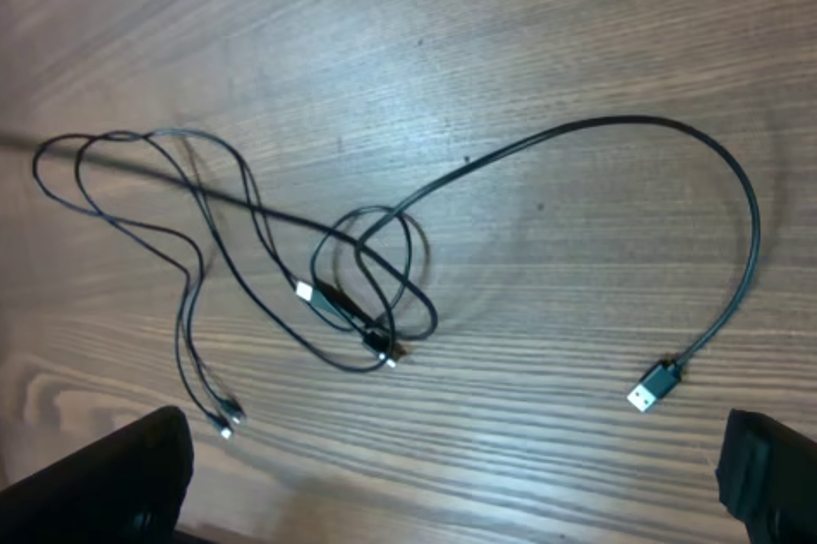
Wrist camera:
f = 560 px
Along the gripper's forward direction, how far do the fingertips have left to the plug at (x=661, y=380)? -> 0.166 metres
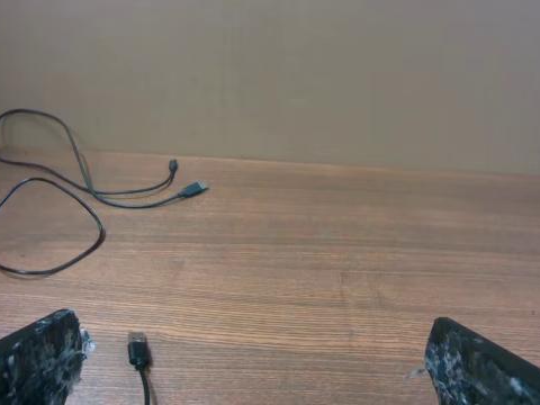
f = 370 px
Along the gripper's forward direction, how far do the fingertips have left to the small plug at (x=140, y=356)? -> 0.126 metres
